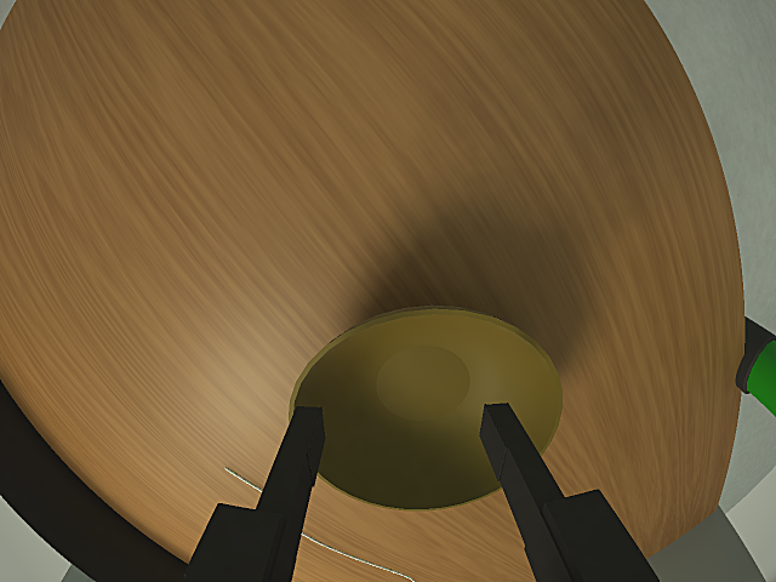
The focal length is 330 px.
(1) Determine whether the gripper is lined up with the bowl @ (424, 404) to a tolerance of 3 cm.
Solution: No.
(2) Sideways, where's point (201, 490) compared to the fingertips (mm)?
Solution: 245 mm to the left, approximately.
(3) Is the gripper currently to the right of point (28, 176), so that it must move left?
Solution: Yes.
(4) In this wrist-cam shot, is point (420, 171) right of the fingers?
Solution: Yes.
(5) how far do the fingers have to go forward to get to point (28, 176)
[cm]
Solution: 9.2 cm from the fingertips.
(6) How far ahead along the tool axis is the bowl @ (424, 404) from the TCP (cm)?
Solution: It's 9.6 cm.
